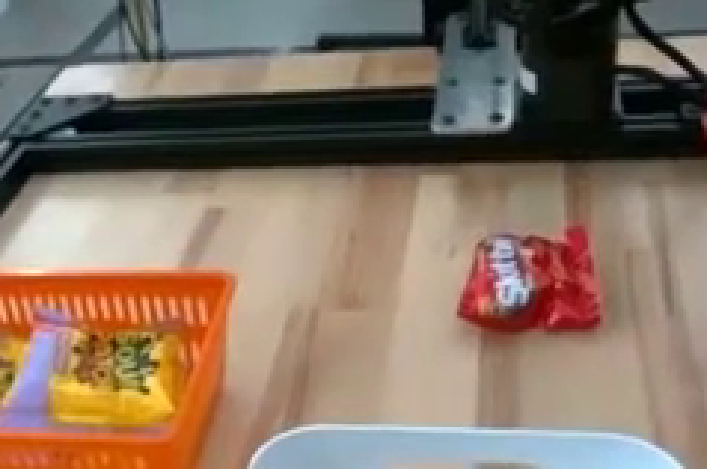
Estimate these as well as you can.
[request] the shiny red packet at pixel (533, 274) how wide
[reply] Best guess: 63 mm.
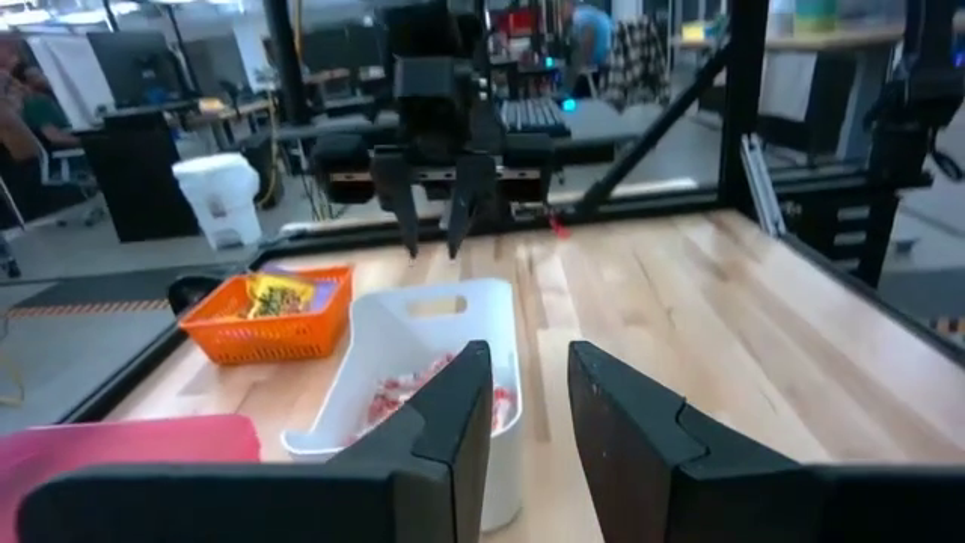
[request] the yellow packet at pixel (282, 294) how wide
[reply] Best guess: 41 mm.
